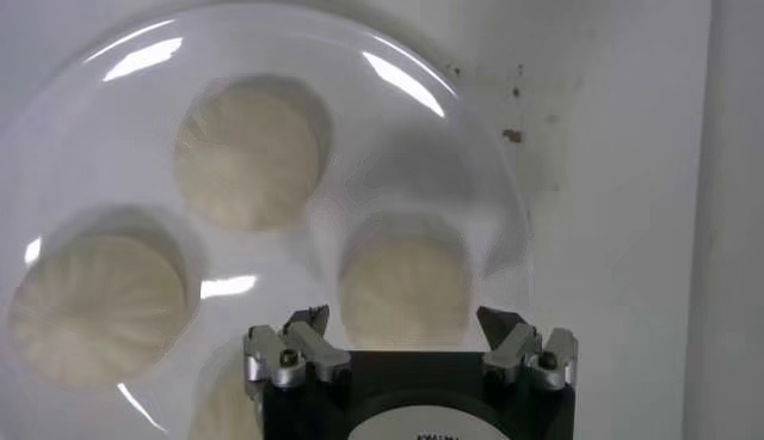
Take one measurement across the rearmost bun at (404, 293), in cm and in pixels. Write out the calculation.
Real span ≈ 8.7 cm
Endpoints: (340, 293), (469, 293)
Span in pixels = 469 - 340 = 129 px
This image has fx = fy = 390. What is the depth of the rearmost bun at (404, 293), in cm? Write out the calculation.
Depth = focal length · real span / span in pixels = 390 · 8.7 / 129 = 26.3 cm
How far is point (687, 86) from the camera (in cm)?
29.0
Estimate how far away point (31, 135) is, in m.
0.21
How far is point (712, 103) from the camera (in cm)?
29.4
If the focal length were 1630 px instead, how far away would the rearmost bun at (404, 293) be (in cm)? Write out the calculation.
Depth = focal length · real span / span in pixels = 1630 · 8.7 / 129 = 109.9 cm
